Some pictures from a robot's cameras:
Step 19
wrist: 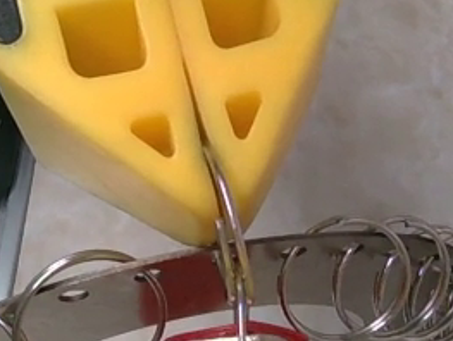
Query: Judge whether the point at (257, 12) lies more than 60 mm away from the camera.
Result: Yes
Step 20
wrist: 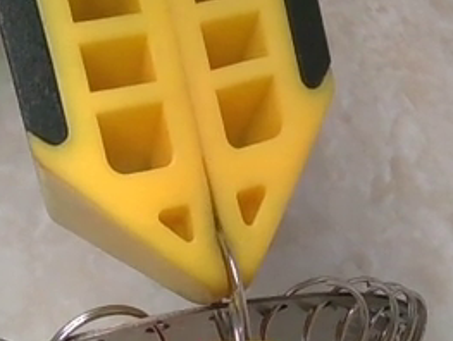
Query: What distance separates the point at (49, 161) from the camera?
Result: 102 mm
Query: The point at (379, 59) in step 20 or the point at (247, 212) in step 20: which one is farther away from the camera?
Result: The point at (379, 59) in step 20
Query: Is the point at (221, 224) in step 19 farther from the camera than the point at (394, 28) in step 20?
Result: No
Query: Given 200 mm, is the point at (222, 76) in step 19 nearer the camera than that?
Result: Yes
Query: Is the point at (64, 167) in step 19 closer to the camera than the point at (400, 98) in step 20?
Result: Yes
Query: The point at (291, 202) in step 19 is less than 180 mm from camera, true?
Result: No
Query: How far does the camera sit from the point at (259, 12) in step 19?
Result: 101 mm
